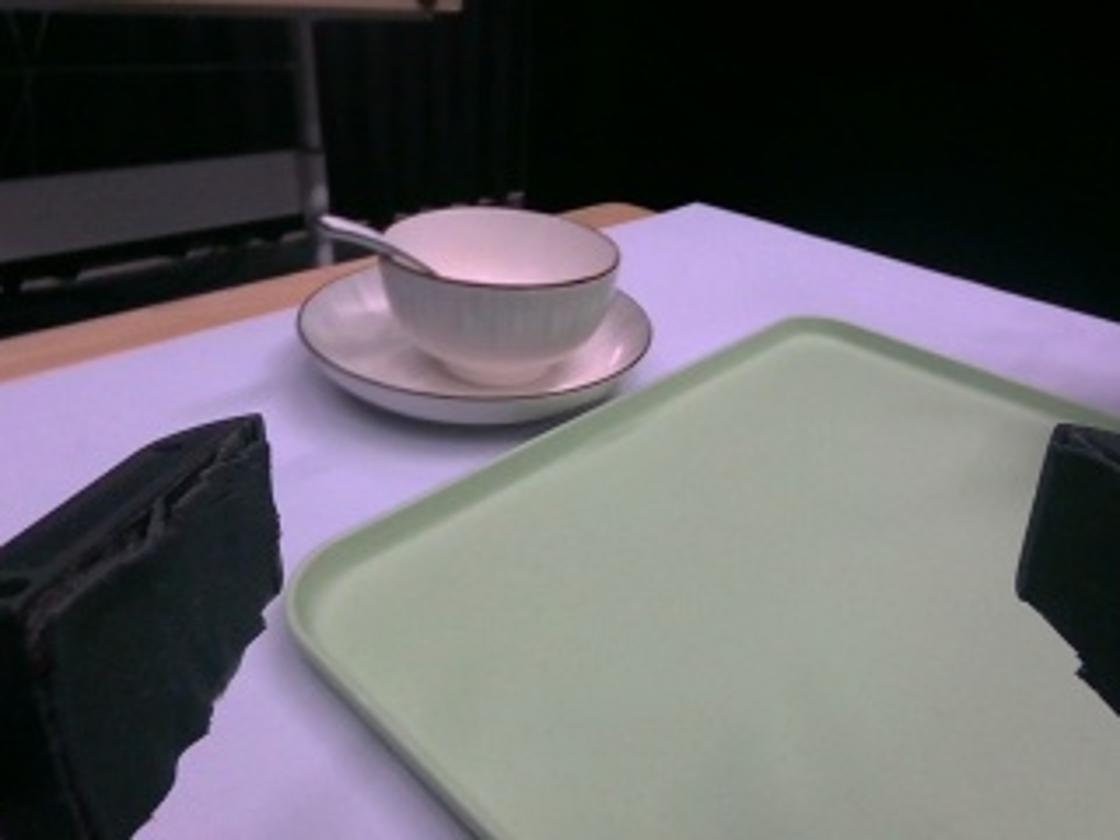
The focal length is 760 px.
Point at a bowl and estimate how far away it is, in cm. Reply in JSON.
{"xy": [509, 309], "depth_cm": 32.9}
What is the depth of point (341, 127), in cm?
227.2
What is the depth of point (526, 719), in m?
0.220
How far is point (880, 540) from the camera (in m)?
0.306
